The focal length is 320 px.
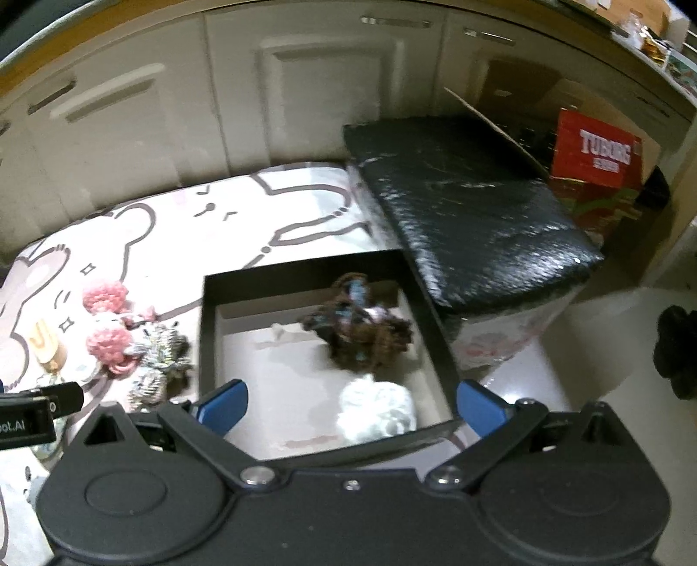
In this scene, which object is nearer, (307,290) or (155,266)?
(307,290)

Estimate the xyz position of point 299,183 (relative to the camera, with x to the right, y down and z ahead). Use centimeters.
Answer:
(-8.7, -18.4, 47.7)

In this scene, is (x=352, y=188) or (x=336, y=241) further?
(x=352, y=188)

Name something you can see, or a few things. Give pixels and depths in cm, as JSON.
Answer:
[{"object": "black wrapped block", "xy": [471, 218], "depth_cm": 33.1}, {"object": "box", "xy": [209, 331], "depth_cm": 27.1}, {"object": "red Tuborg carton", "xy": [597, 174], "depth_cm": 38.4}]

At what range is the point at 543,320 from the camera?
1.187 feet

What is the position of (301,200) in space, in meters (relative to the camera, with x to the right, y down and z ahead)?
(-0.080, -0.149, 0.456)

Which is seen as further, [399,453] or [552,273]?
[552,273]

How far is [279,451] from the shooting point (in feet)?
0.83

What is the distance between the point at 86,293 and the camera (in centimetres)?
27.6

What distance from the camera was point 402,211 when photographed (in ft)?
1.11

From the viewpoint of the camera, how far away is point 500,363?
1.578 ft

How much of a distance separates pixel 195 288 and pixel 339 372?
0.20m

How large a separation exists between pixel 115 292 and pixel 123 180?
267mm

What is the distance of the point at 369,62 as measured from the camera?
39.2cm

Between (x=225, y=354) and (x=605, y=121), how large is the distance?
0.77 m

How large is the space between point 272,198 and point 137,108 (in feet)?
0.89

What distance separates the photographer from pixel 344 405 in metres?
0.26

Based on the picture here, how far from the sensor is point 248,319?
32.8 cm
